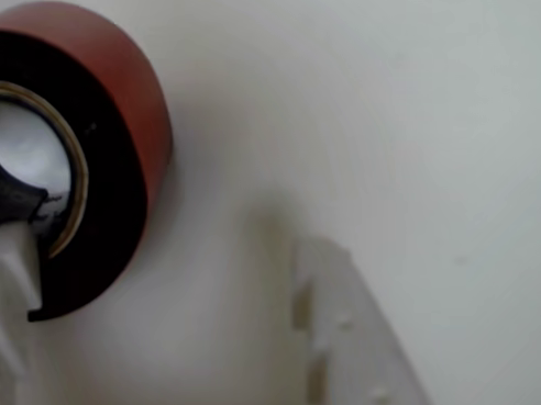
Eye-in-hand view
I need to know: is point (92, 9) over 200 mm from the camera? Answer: No.
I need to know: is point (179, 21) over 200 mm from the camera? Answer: No.
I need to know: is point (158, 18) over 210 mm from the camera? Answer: No.
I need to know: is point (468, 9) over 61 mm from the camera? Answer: Yes.
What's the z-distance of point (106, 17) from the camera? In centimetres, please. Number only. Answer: 9.0
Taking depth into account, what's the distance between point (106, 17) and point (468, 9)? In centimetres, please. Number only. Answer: 13.7
